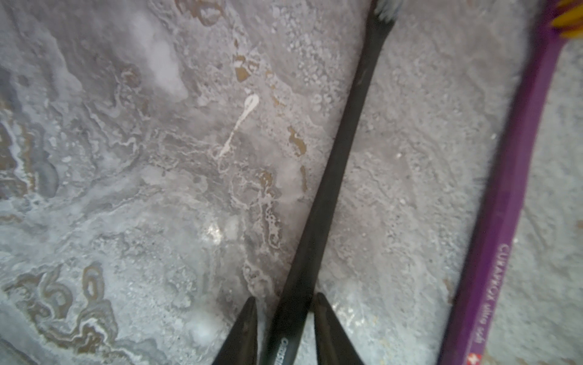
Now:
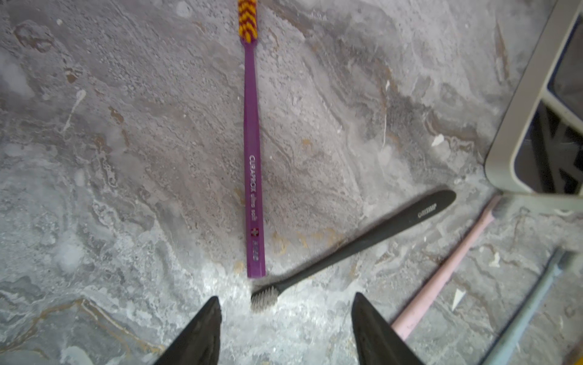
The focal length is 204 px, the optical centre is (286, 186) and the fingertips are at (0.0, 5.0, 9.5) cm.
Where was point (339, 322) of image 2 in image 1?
out of view
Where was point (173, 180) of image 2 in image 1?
[359, 252]
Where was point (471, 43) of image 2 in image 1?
out of view
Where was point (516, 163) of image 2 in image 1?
out of view
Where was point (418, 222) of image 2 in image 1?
out of view
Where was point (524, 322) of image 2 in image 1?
out of view
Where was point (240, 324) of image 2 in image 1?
out of view
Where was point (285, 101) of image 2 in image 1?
[573, 149]
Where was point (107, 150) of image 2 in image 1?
[274, 194]
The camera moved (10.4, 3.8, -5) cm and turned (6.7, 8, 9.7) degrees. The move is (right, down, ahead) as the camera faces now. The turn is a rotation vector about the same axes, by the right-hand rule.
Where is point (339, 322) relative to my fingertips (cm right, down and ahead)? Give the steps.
Match in image 1: out of view, so can't triangulate
Estimated depth ≈ 16.5 cm
Right of the camera ≈ 4.3 cm
Down from the camera ≈ 10.3 cm
Offset = (right, down, depth) - fingertips = (4.3, 10.3, 16.5) - (0.0, 5.0, 9.5) = (4.3, 5.3, 7.0) cm
Between the fingers? no
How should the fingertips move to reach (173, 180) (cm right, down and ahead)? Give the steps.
Match in image 1: (359, 252)
Lens distortion: small
Corrected for the turn = (359, 252) rotated by (-6.7, -8, -9.7) degrees = (343, 265)
Shift in x = 343 - 173 = 170 px
Pixels from centre = 343 - 286 = 57 px
Depth = (focal length * move right - pixels from centre * move ahead) / shift = (204 * 10.4 - 57 * (-5)) / 170 = (2121.6 - (-285)) / 170 = 2406.6 / 170 = 14.2 cm
Right of the camera = (x - centre x) * depth / focal length = (173 - 286) * 14.2 / 204 = -7.9 cm
Down from the camera = (y - centre y) * depth / focal length = (180 - 186) * 14.2 / 204 = -0.4 cm
Offset = (right, down, depth) - fingertips = (-7.9, -0.4, 14.2) - (0.0, 5.0, 9.5) = (-7.9, -5.4, 4.7) cm
Between the fingers? no
